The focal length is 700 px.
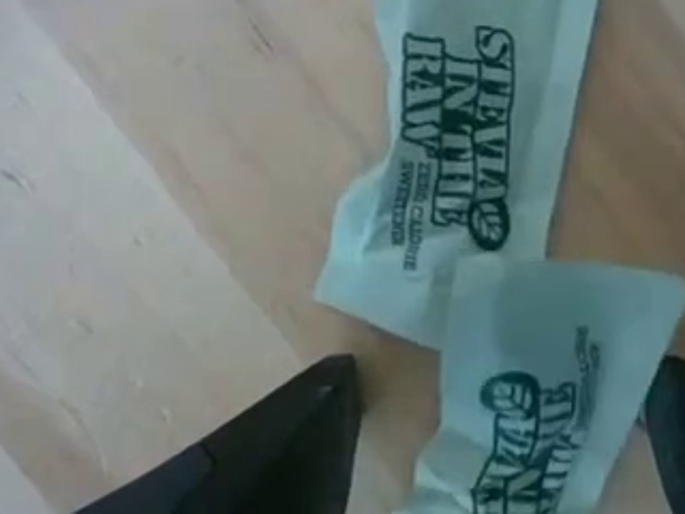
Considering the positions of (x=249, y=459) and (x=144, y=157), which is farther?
(x=144, y=157)

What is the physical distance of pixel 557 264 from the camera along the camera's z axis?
0.307 ft

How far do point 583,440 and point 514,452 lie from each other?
10mm

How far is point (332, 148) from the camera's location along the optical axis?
0.342ft

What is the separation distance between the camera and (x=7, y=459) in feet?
0.366

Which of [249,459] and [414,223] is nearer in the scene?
[249,459]

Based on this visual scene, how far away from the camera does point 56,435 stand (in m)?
0.111

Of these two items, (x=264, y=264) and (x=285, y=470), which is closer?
(x=285, y=470)

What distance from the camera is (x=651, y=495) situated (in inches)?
3.98

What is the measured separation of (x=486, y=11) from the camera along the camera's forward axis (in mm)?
97

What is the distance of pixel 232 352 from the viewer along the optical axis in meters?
0.107

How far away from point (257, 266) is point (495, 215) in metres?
0.036

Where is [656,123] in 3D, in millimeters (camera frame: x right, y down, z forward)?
(47, -20, 99)

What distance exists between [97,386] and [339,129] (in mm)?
53

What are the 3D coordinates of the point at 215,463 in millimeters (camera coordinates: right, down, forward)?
(-13, 21, 72)

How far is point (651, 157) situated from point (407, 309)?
0.142 ft

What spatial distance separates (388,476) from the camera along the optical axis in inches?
4.15

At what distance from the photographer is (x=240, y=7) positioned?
4.13 inches

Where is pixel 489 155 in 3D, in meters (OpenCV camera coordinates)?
(0.021, -0.015, 0.098)

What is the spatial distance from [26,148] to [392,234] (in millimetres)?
56

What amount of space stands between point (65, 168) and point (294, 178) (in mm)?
34
